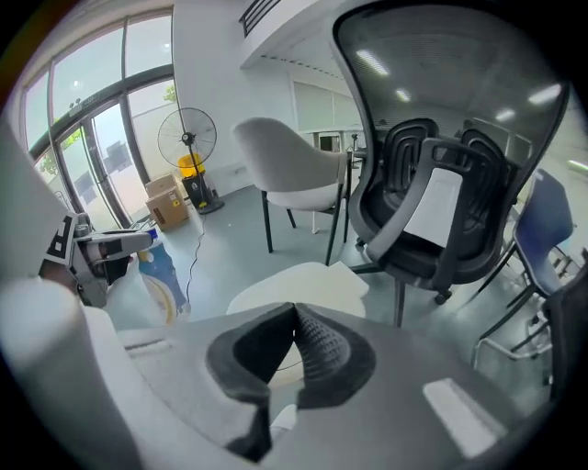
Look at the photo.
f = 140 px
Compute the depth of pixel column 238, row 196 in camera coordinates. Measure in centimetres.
217.9 centimetres.

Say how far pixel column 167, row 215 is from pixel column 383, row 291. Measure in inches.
100.0 inches.

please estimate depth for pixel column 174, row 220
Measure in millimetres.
1644 millimetres.

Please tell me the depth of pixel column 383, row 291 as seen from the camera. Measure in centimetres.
63.5 centimetres.

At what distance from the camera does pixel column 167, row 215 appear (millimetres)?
1555 millimetres.

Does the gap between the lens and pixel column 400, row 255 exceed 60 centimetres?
No.

